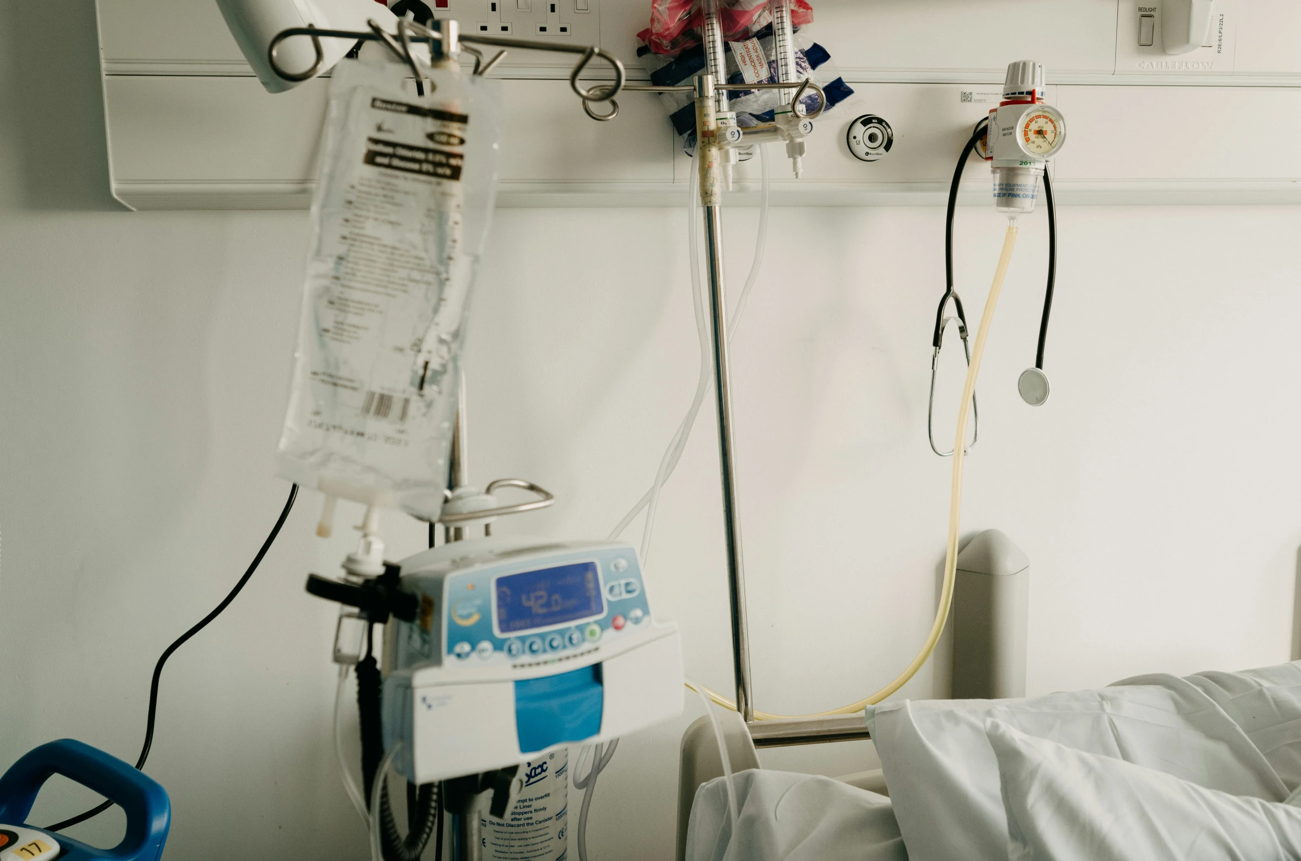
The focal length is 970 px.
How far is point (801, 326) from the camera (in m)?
1.077
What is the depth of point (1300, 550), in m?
1.185
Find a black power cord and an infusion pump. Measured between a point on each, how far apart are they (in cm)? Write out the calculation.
Black power cord: at (178, 645), depth ≈ 100.0 cm
Infusion pump: at (522, 654), depth ≈ 62.0 cm
Gap in the image plane ≈ 41.2 cm
Depth gap = 100.0 - 62.0 = 38.0 cm
Total distance = √(gap in the image plane² + depth gap²) = √(41.2² + 38.0²) = 56.0 cm
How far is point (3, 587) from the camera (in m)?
0.987
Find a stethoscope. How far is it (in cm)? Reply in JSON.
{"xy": [1028, 378], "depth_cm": 102.5}
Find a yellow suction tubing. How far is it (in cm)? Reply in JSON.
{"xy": [951, 511], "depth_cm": 109.2}
